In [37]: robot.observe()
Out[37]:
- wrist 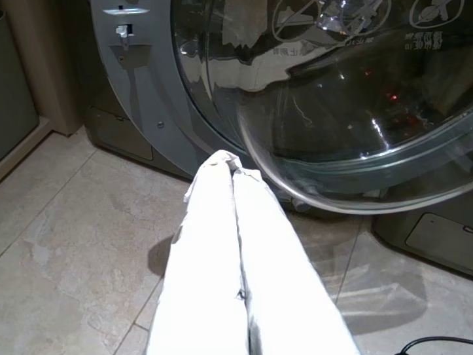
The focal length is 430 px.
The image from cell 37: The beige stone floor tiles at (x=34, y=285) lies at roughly 33 inches from the camera.
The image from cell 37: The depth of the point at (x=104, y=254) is 35 inches.
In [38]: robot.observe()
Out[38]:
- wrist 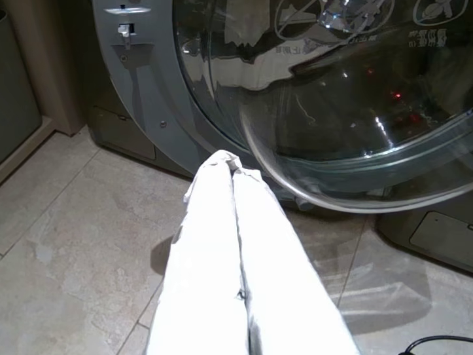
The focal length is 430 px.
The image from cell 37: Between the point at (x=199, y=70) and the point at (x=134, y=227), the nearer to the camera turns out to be the point at (x=199, y=70).
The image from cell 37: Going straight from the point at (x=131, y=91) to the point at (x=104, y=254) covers 22 inches.
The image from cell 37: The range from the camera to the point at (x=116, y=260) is 35 inches.
